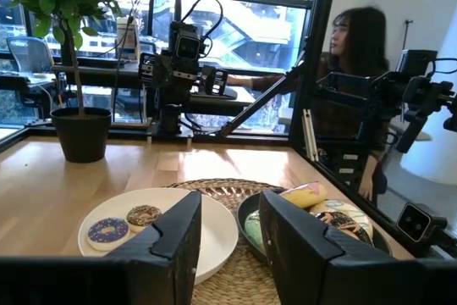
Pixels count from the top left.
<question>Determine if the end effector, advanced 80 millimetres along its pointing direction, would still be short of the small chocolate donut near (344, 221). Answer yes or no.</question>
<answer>Yes</answer>
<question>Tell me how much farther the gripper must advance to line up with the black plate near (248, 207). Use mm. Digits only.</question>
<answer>240</answer>
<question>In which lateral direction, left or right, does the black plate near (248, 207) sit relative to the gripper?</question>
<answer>right</answer>
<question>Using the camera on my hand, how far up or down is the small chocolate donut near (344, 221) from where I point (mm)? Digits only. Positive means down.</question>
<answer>118</answer>
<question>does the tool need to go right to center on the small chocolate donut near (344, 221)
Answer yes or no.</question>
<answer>Yes</answer>
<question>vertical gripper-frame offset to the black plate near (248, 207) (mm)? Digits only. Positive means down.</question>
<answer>143</answer>
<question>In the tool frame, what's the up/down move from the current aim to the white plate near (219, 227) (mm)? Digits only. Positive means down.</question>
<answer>154</answer>
